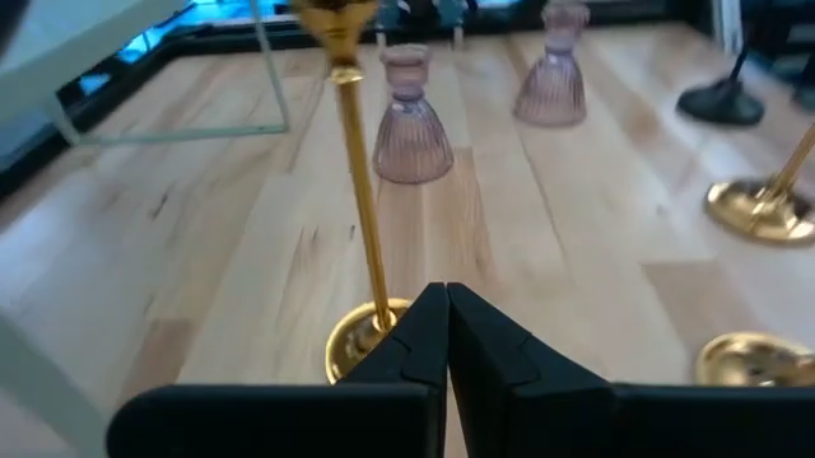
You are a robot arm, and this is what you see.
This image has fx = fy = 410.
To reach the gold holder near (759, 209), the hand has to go right.
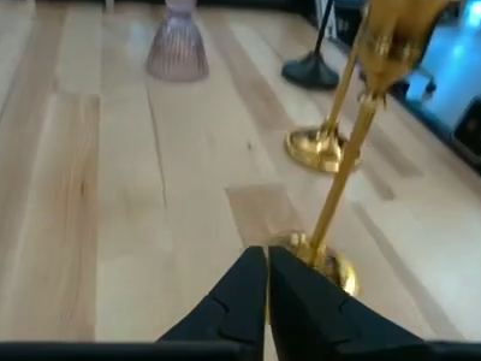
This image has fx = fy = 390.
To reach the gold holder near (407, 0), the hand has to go right.
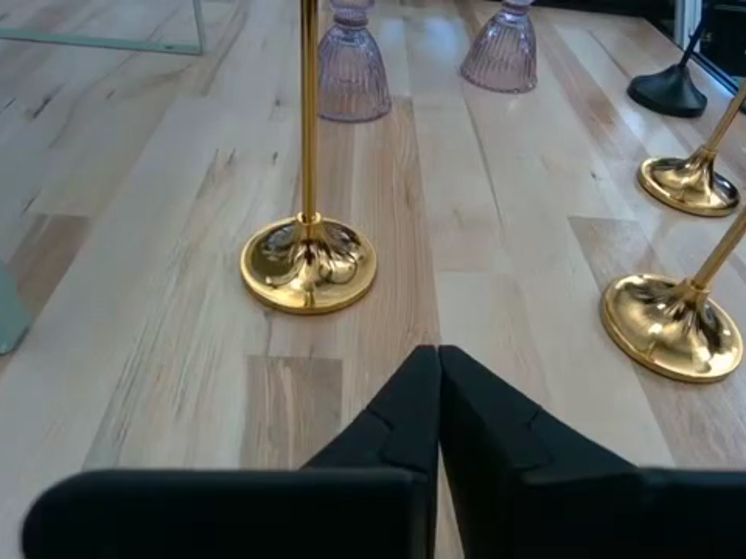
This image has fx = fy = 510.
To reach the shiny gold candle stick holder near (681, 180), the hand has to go right.
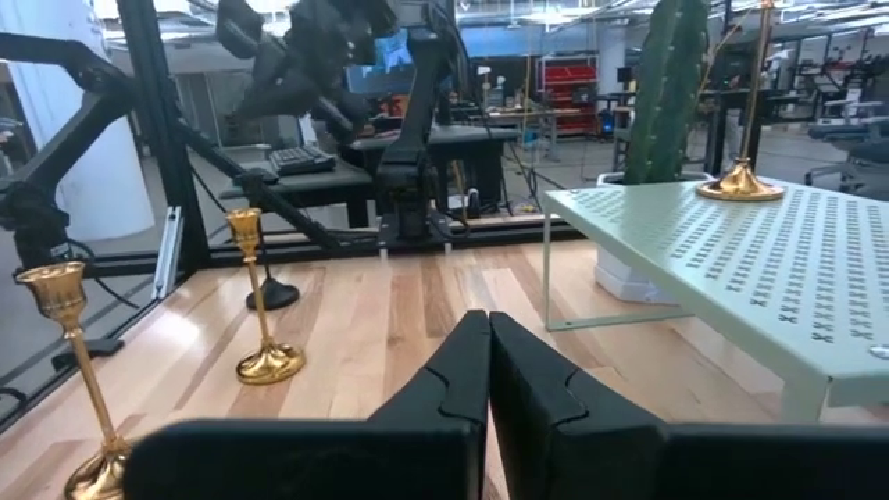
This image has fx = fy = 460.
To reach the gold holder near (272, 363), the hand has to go left.
